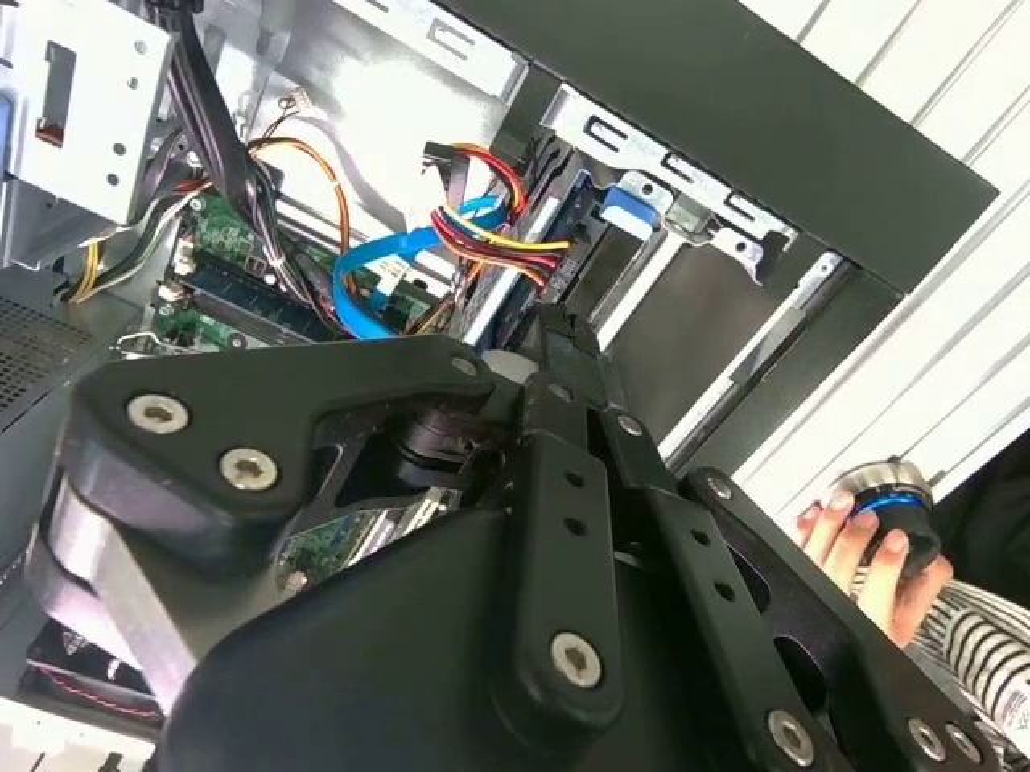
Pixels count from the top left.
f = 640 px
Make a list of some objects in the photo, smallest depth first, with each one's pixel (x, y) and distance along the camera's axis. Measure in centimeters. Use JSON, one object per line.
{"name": "black cable bundle", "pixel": [208, 124], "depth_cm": 21.5}
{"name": "blue flat cable", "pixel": [406, 246], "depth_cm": 24.7}
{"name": "black cable bundle", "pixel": [158, 180], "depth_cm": 26.4}
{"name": "black cable bundle", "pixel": [150, 232], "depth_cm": 34.8}
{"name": "multicolored wire bundle", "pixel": [82, 288], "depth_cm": 34.9}
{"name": "green circuit board", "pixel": [216, 229], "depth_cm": 35.0}
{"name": "green circuit board", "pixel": [187, 327], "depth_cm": 38.1}
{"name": "green circuit board", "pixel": [321, 552], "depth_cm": 47.6}

